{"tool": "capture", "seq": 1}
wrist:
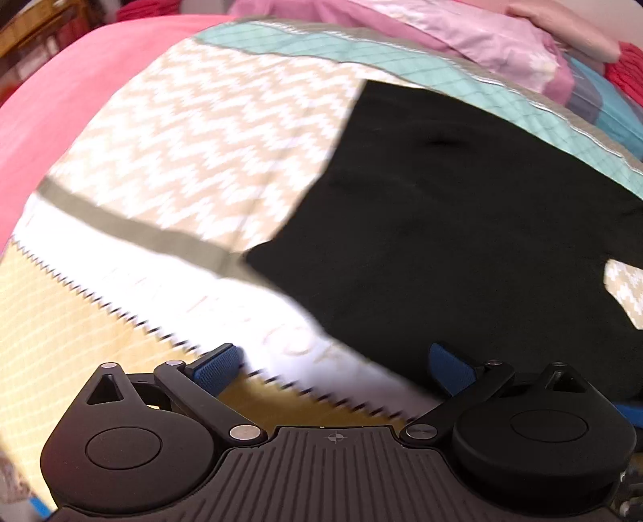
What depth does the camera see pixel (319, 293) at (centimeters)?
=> 17.5 cm.
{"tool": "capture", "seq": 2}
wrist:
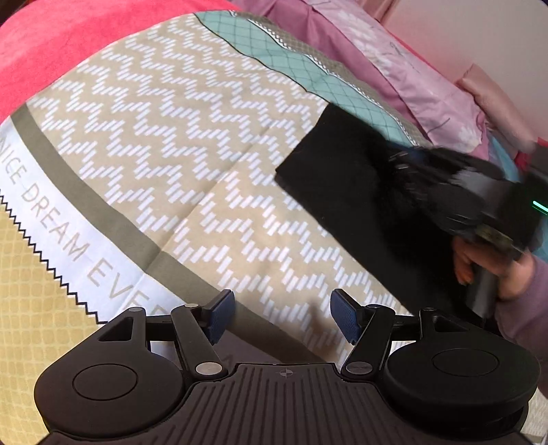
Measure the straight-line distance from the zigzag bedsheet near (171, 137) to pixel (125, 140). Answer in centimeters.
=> 4.8 cm.
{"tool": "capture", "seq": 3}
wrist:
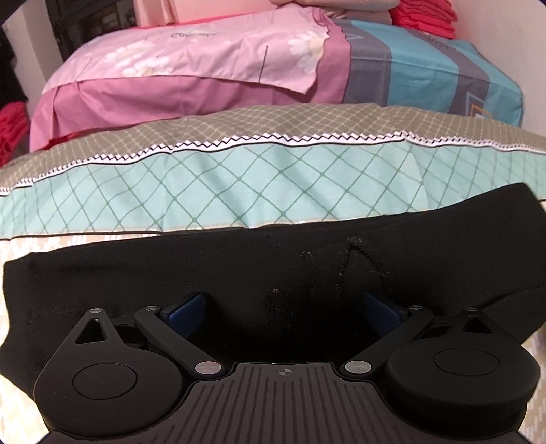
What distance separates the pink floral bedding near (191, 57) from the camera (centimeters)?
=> 53.1 cm.
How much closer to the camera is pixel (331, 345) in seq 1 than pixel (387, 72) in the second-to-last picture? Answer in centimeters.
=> 50.8 cm.
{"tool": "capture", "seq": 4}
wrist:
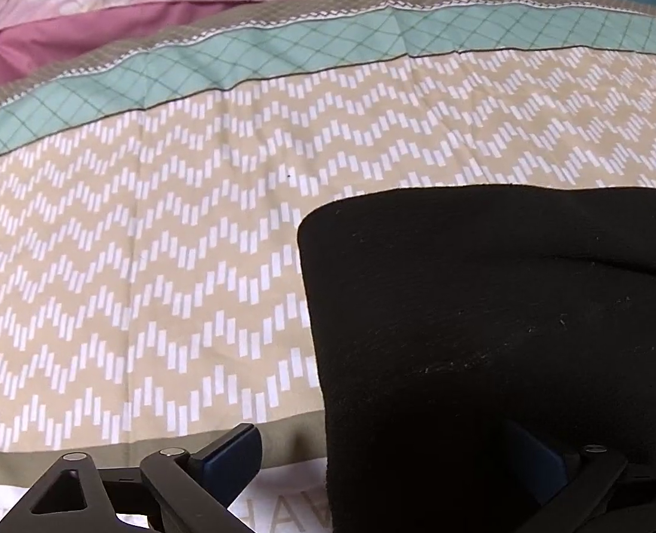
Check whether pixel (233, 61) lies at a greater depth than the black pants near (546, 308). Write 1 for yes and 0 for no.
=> 1
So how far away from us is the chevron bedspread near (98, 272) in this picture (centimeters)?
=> 25.7 cm.
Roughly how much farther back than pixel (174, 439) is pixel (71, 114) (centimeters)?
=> 14.6 cm.
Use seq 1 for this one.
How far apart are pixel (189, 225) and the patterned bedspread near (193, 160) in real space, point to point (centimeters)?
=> 6.8 cm.
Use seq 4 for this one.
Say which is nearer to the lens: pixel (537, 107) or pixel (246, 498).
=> Pixel (246, 498).
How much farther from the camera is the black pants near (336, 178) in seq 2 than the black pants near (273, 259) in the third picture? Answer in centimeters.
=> 13.9 cm.
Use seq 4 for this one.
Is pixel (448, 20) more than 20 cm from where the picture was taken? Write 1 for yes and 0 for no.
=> 1
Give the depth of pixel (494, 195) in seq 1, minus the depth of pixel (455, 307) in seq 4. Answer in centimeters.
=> 8.1 cm.
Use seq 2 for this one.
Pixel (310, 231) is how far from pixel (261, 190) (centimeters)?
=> 6.2 cm.
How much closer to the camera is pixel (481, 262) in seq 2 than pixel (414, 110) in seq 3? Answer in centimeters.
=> 8.3 cm.
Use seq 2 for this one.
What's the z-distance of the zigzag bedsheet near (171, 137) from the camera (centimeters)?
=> 22.6 cm.
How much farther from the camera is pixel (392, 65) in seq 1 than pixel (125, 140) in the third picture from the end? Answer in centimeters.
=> 9.5 cm.
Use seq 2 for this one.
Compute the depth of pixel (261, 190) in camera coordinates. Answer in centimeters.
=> 24.6 cm.
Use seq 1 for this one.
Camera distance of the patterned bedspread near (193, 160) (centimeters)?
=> 22.1 cm.
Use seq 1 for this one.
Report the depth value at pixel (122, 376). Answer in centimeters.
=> 7.7 cm.
